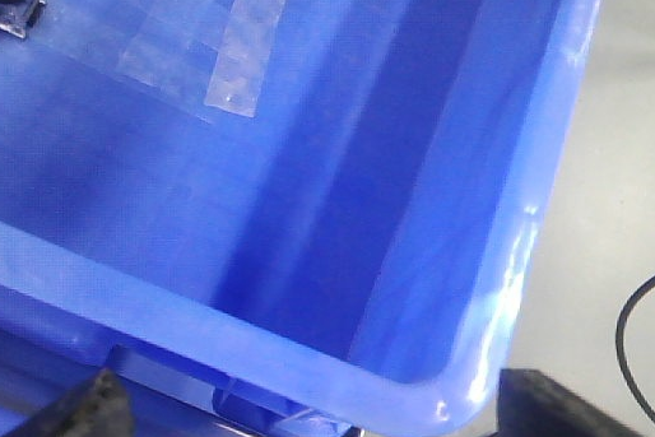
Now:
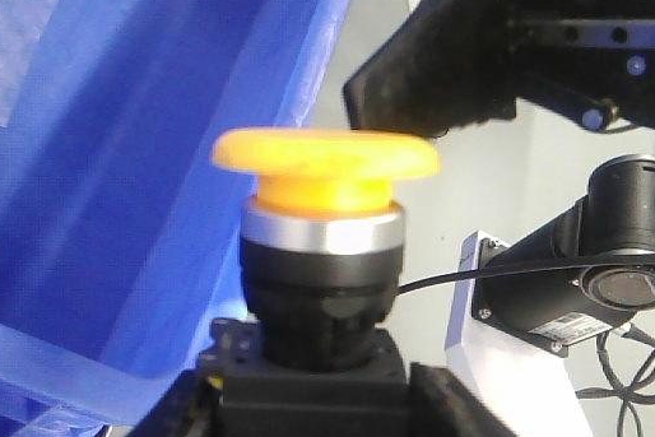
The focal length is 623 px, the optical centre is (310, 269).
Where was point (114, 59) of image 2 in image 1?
[349, 31]
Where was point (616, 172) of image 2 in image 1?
out of view
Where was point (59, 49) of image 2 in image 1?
[296, 30]
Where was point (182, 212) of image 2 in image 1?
[428, 185]
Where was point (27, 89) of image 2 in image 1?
[269, 77]
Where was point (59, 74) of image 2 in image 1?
[298, 56]
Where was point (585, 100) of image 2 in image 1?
out of view
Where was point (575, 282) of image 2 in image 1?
out of view
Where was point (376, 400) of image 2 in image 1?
moved
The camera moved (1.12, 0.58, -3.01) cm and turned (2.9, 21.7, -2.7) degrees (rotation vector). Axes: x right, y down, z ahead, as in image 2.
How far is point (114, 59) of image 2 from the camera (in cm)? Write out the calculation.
In image 1: (349, 31)
Lens distortion: small
Without the rotation = (349, 31) rotated by (-2.9, -21.7, 2.7) degrees = (119, 53)
Parallax in y = 53 − 59 = -6 px, too small to triangulate
Depth ≈ 43.1 cm
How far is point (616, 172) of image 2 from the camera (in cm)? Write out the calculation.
In image 1: out of view, so can't triangulate
Depth ≈ 42.5 cm
